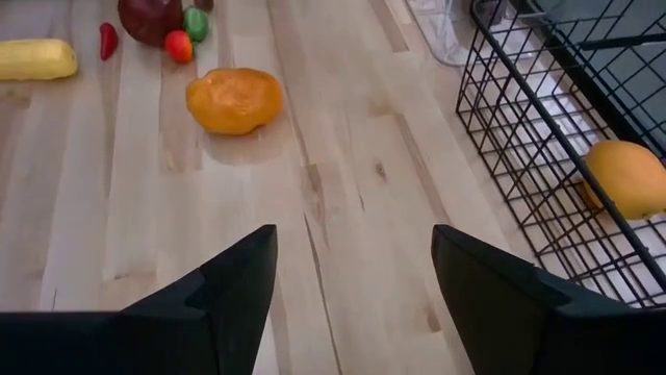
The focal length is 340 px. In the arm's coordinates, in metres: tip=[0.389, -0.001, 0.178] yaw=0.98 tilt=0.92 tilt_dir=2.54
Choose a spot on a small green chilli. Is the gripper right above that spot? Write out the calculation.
Small green chilli: at (195, 17)
Where the gripper would land: (341, 331)
Gap right in the picture: about -0.173 m
Gap up in the picture: about 0.346 m
Picture right, in the arm's axes = (cos(yaw), sin(yaw)) = (cos(0.98), sin(0.98)) = (0.557, 0.830)
Picture up, in the arm's axes = (-sin(yaw), cos(yaw)) = (-0.830, 0.557)
Move = gap right * picture right + gap up * picture up = -0.173 * (0.557, 0.830) + 0.346 * (-0.830, 0.557) = (-0.384, 0.049) m
Target = tip + move = (0.389, -0.001) + (-0.384, 0.049) = (0.005, 0.048) m
Distance to move = sqrt((-0.384)^2 + 0.049^2) = 0.387 m
Lined up (within 0.02 m)? 0.387 >= 0.02, so no
